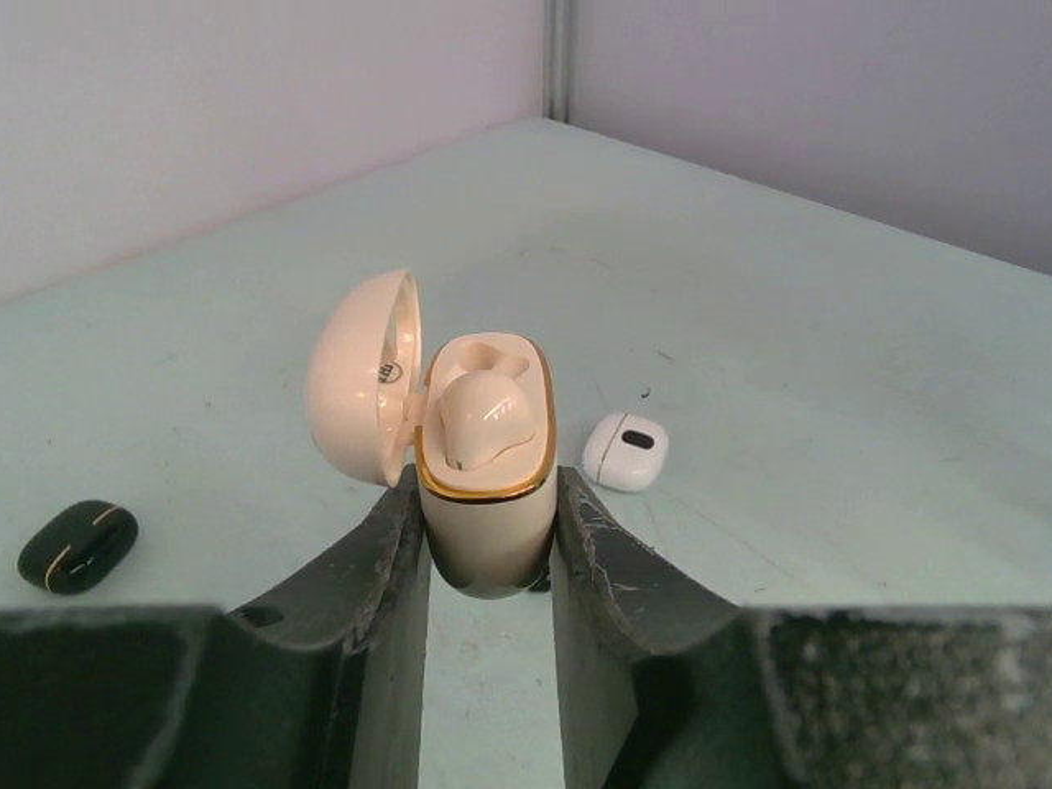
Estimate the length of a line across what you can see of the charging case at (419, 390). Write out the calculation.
Physical span ≈ 4.8 cm
Opposite edges: (338, 309), (551, 523)
Span in pixels = √((551 − 338)² + (523 − 309)²) = 302 px
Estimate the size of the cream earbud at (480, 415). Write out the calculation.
Physical span ≈ 1.4 cm
Opposite edges: (442, 435), (524, 393)
Span in pixels = √((524 − 442)² + (435 − 393)²) = 92 px
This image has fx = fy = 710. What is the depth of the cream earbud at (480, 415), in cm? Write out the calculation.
Distance from the camera = focal length × physical span ÷ span in pixels = 710 × 1.4 ÷ 92 = 10.8 cm
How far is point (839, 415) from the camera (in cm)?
45.8
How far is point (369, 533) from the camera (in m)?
0.105
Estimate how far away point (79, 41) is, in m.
0.539
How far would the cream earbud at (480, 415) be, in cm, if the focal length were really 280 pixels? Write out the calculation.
Distance from the camera = focal length × physical span ÷ span in pixels = 280 × 1.4 ÷ 92 = 4.3 cm
